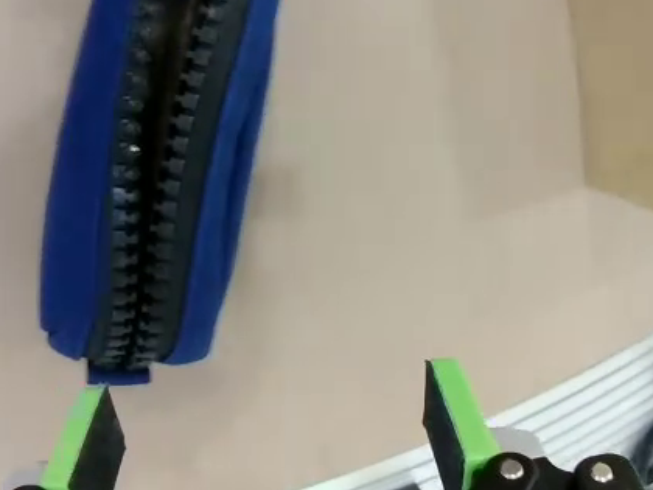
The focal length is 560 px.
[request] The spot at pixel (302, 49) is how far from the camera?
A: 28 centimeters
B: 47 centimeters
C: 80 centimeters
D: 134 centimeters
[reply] A
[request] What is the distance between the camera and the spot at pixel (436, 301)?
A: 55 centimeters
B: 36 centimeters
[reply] B
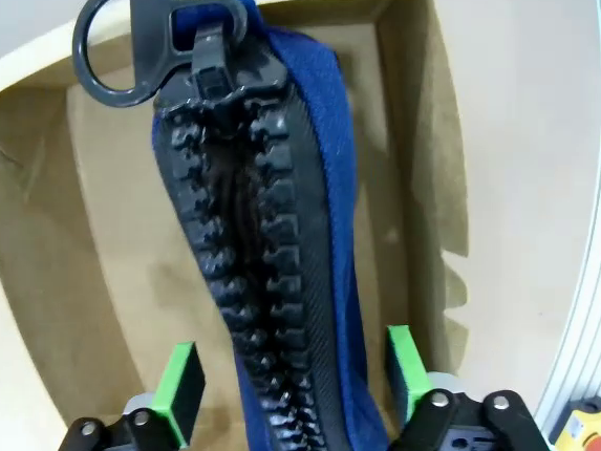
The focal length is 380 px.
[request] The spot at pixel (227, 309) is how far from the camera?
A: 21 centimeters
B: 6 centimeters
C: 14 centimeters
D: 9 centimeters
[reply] D
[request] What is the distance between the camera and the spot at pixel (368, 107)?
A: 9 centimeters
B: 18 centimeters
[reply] B
